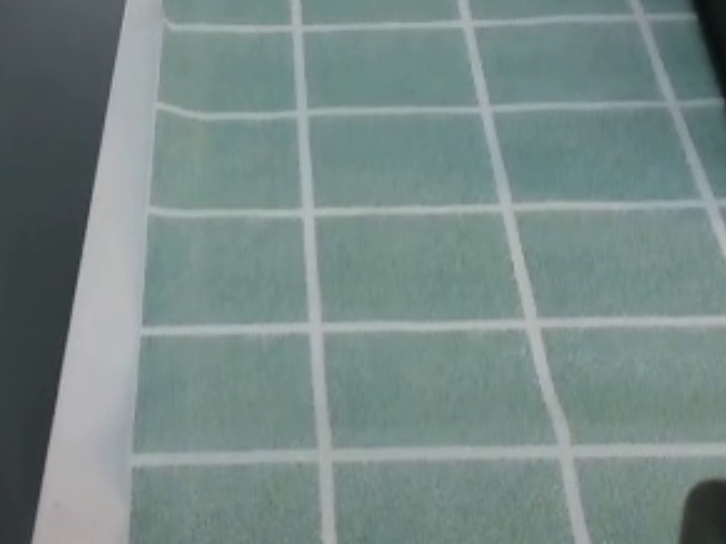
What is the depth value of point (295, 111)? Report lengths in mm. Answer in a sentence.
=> The camera sees point (295, 111) at a depth of 429 mm.
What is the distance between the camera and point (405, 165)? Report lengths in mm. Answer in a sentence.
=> From where the picture was taken, point (405, 165) is about 411 mm away.
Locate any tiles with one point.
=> (410, 290)
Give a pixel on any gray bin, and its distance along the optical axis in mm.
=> I can't tell, because I don't see any gray bin.
